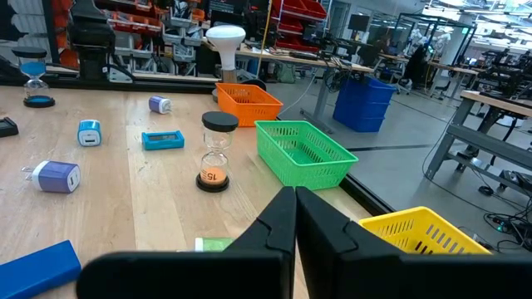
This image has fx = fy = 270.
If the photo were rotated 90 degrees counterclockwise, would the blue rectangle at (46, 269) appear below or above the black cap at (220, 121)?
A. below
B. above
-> A. below
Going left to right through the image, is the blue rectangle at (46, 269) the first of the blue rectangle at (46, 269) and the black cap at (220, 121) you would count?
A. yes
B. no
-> A. yes
